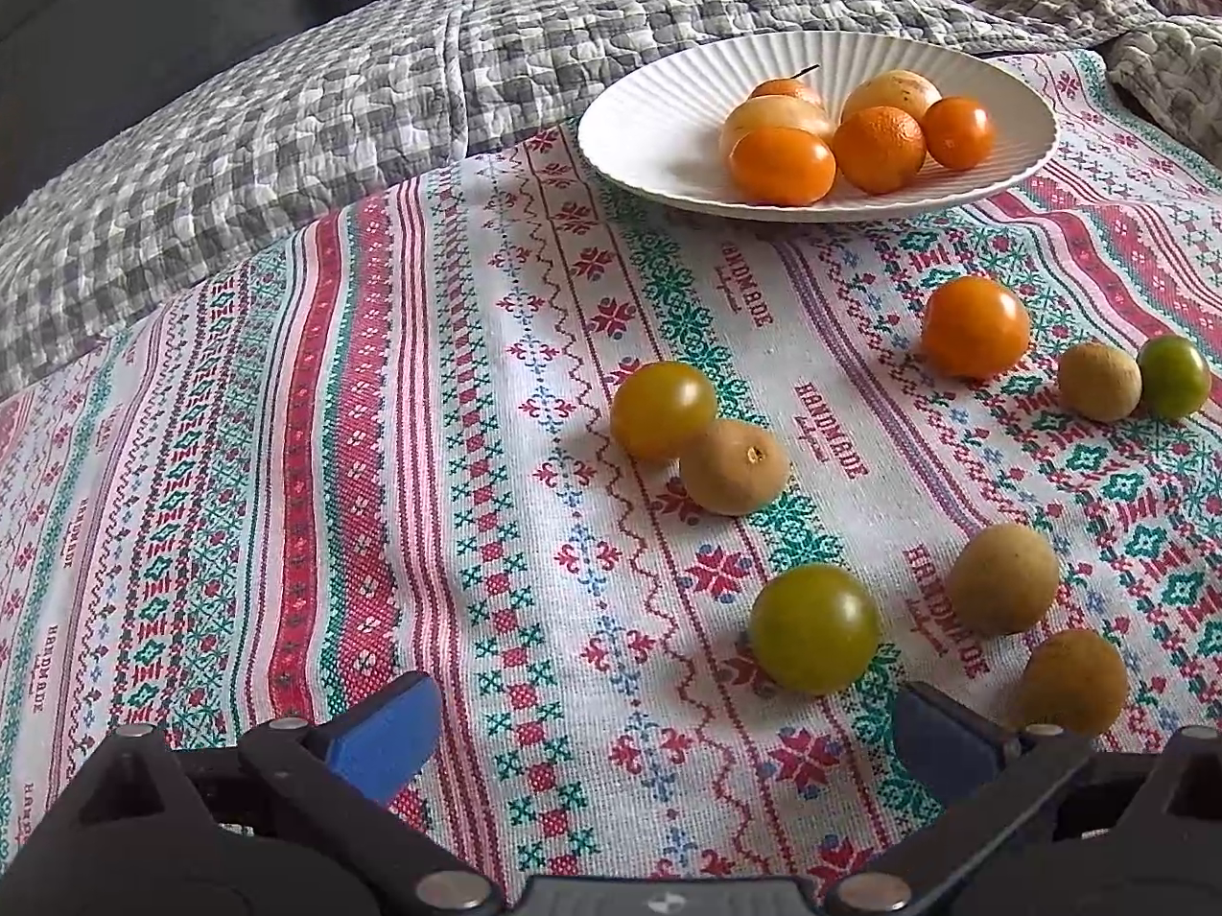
Input: The orange tomato near (976, 327) is the target. Does the white ribbed plate near (651, 132) need to go farther from the camera or closer to it to reach it? Answer with one word.
Output: closer
Input: Answer up or down. In the frame, which way is the orange tomato near (976, 327) from the patterned cloth near (348, 465)?
Output: up
Input: If the patterned cloth near (348, 465) were picked up and set down at the orange tomato near (976, 327), which way would it have moved across the image: left or right?
Output: right
